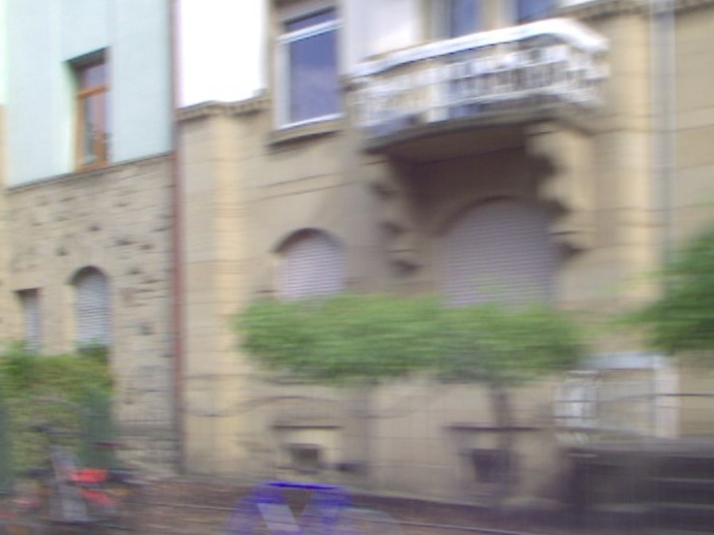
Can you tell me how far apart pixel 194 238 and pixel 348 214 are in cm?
296

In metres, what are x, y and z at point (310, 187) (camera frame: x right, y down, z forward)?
(-0.67, -1.13, 15.66)

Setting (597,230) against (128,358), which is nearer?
(597,230)

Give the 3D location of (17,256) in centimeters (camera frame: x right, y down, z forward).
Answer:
(-649, -14, 2018)

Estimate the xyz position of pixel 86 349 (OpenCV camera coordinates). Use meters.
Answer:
(-4.06, 1.21, 15.59)

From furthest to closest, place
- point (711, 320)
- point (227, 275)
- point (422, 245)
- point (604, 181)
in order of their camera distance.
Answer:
point (227, 275) → point (422, 245) → point (604, 181) → point (711, 320)

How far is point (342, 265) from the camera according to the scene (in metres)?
15.4

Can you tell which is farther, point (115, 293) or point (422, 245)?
point (115, 293)

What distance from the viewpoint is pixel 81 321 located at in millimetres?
19064

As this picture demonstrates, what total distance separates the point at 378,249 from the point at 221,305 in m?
3.33

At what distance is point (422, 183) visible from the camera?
13.9 meters

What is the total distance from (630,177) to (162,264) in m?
8.56

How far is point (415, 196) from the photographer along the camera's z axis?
13.8 metres

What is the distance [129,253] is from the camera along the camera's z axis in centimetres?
1799

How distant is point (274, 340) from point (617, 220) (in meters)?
4.89

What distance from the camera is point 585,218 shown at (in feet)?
40.1

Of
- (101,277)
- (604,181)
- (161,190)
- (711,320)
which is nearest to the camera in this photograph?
(711,320)

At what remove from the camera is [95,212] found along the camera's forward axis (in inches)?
738

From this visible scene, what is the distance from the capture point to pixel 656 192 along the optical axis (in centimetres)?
1212

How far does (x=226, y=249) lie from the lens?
1647cm

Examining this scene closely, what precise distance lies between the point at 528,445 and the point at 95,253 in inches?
376

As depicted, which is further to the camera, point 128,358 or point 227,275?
point 128,358

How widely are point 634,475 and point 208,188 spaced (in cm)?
988
